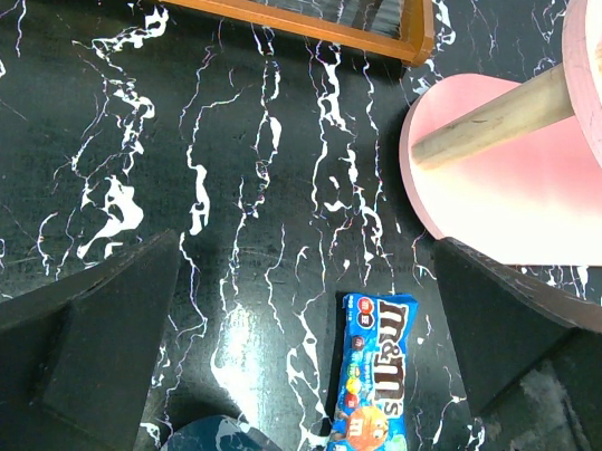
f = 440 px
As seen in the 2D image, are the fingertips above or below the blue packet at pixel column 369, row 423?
Above.

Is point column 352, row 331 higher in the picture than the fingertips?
No.

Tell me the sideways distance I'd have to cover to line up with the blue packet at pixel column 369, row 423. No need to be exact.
Right by 4 cm.

